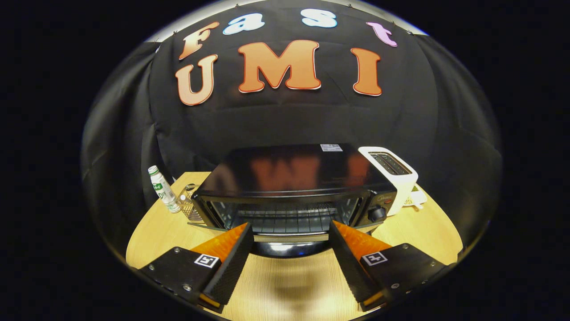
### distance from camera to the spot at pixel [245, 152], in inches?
13.2 inches from the camera.

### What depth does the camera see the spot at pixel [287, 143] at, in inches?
Estimated at 25.8 inches.

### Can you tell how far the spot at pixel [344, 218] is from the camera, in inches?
It's 10.1 inches away.

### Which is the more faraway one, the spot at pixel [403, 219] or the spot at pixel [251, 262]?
The spot at pixel [403, 219], by depth.

